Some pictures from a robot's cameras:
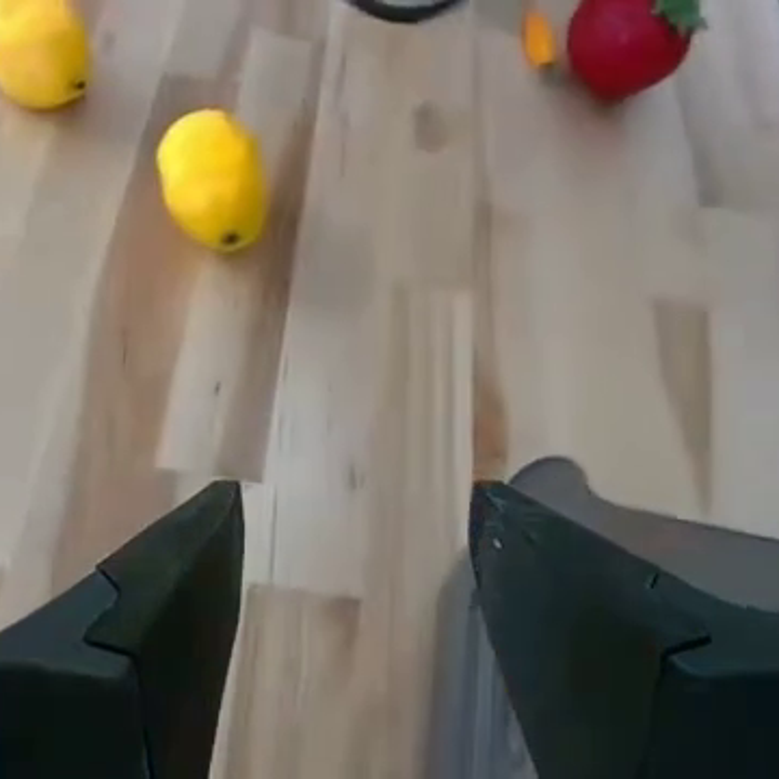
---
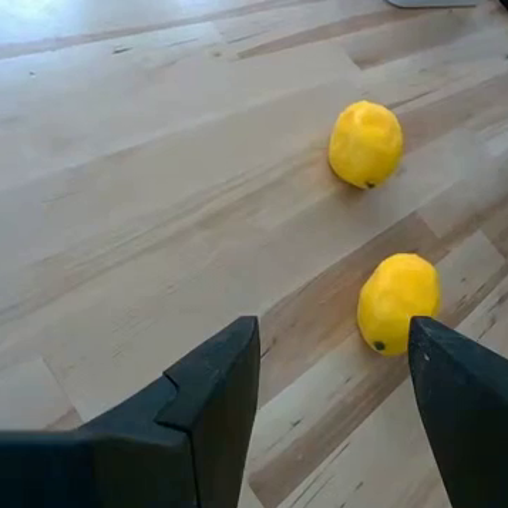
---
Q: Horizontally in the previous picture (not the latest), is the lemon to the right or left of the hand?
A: Left.
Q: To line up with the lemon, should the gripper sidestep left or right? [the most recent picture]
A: Right.
